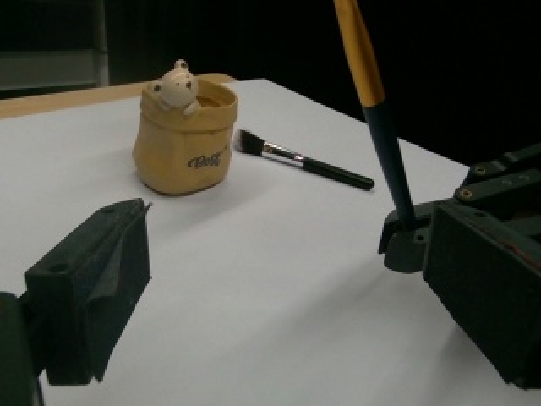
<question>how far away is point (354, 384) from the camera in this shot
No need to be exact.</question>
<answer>20cm.</answer>
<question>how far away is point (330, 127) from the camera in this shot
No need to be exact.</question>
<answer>50cm.</answer>
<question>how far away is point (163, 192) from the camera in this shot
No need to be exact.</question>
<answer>30cm.</answer>
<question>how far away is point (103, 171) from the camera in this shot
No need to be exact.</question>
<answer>31cm.</answer>
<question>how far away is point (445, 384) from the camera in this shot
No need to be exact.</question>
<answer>21cm.</answer>
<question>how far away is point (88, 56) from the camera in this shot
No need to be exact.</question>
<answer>155cm.</answer>
